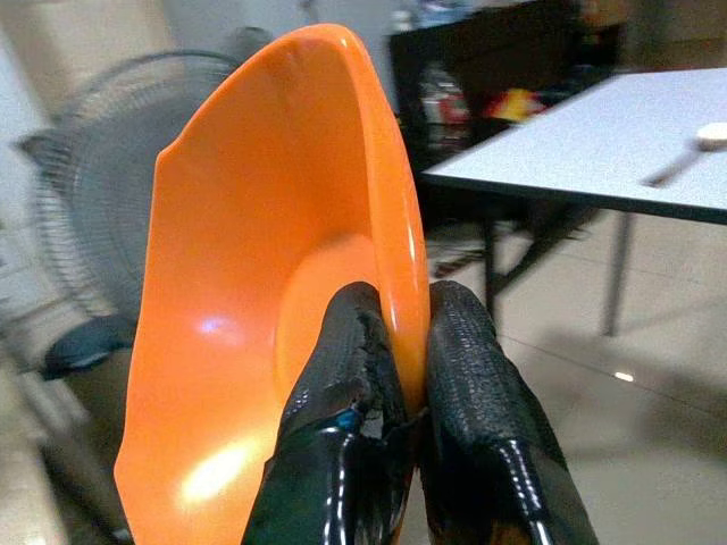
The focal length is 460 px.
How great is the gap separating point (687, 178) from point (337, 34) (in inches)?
21.07

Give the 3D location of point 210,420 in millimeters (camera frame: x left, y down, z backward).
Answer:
(61, 62, -189)

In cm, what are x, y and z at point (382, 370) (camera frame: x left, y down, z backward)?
(-0.3, 1.4, -6.4)

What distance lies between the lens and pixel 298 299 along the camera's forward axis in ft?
0.593

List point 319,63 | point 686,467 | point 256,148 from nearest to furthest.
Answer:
point 319,63 → point 256,148 → point 686,467

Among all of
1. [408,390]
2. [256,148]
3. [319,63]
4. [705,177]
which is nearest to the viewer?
[408,390]

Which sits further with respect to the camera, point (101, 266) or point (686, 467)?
point (686, 467)

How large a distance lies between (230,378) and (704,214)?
469 mm

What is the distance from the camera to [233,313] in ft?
0.649

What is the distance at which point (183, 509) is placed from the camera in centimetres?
17.3

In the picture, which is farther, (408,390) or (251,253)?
(251,253)

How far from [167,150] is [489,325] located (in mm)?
150

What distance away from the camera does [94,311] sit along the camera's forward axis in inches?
24.64

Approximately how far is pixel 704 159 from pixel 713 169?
35 mm

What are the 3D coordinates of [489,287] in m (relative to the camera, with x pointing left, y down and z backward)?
(-0.216, 0.030, -0.766)

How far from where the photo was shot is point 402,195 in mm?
80

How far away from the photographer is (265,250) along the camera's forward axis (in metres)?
0.188

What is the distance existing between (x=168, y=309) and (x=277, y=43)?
126mm

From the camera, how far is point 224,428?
0.187 meters

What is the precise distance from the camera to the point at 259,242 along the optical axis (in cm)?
18.7

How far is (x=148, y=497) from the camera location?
0.176 metres

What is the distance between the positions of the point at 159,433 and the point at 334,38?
16.6cm

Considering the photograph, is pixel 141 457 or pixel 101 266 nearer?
pixel 141 457
